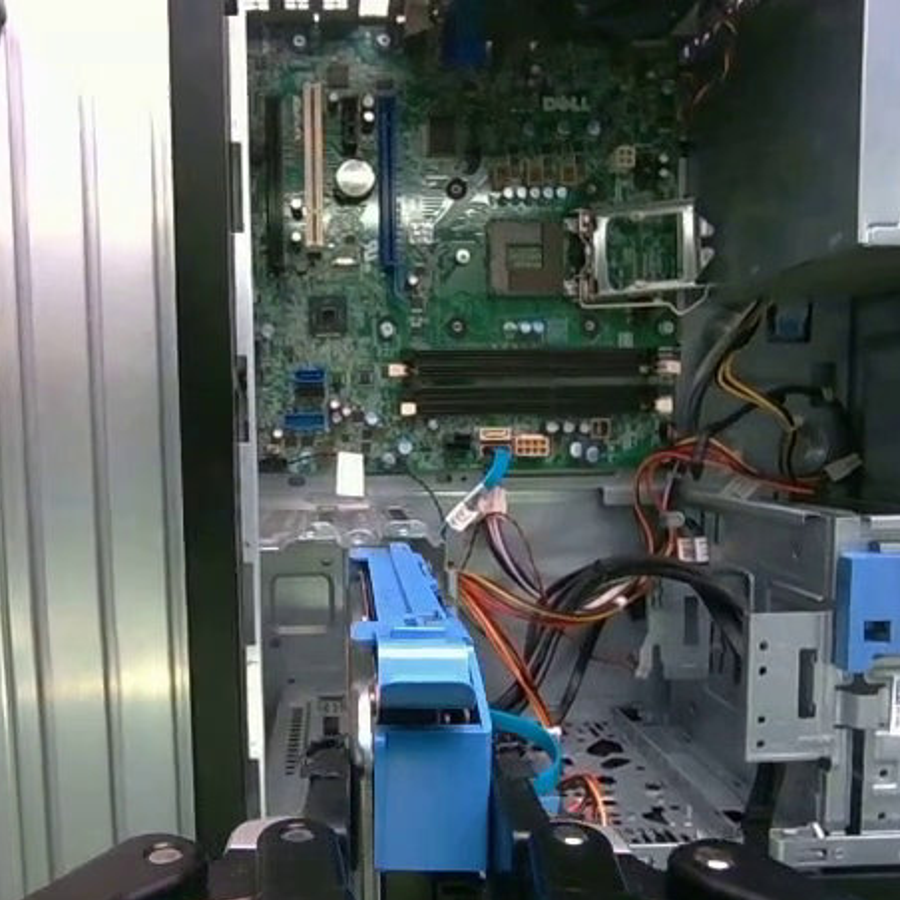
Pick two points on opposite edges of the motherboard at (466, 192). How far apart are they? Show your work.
Actual span ≈ 23.3 cm
Edge pixels: (466, 42), (466, 466)
Apparent span = 466 − 42 = 424 px
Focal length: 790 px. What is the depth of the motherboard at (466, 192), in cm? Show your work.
Distance = focal length × actual span ÷ apparent span = 790 × 23.3 ÷ 424 = 43.4 cm
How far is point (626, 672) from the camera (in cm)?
47.9
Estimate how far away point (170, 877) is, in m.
0.100
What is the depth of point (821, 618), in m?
0.313
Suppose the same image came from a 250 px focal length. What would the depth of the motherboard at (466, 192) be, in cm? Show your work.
Distance = focal length × actual span ÷ apparent span = 250 × 23.3 ÷ 424 = 13.7 cm
